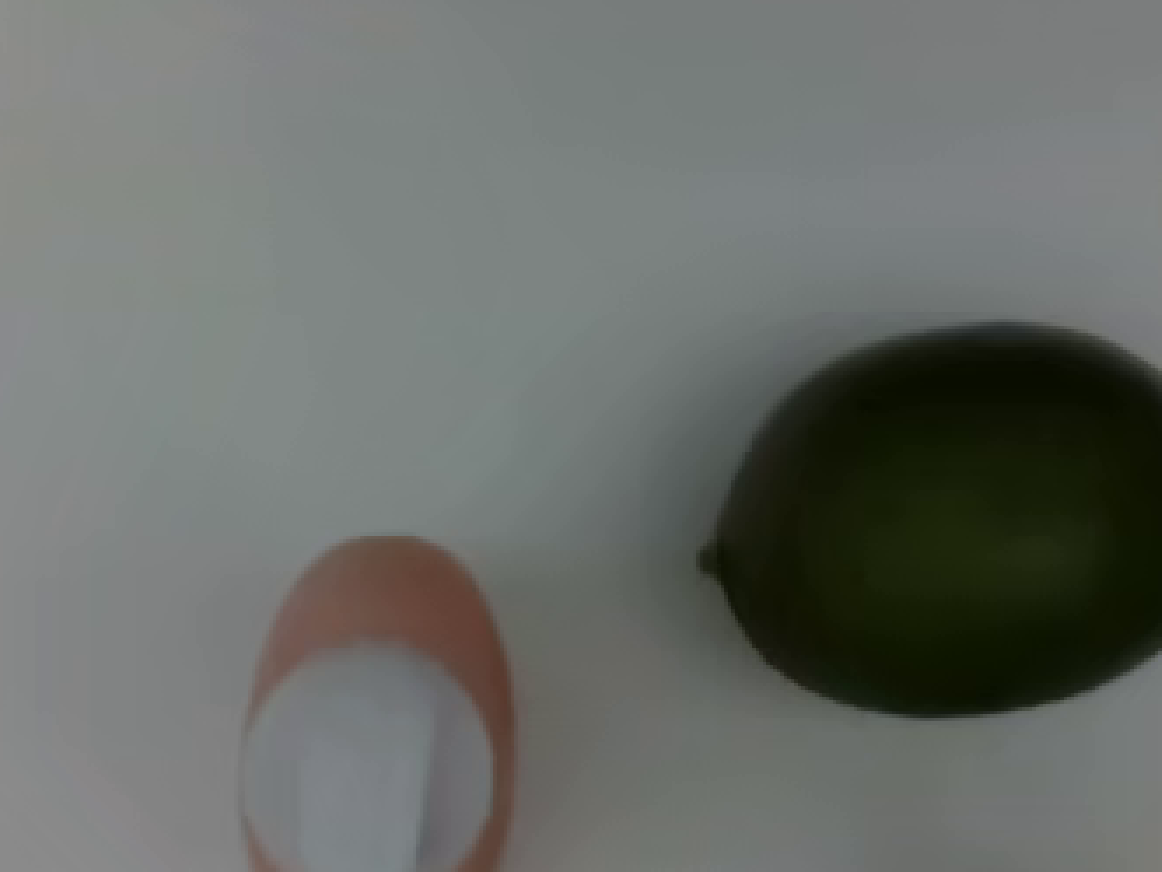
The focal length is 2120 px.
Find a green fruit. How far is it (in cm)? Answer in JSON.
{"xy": [981, 516], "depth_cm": 29.3}
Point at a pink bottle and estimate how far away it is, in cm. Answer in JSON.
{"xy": [379, 796], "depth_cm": 22.4}
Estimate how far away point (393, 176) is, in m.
0.362
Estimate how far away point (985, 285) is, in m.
0.354
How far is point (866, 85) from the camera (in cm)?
36.2
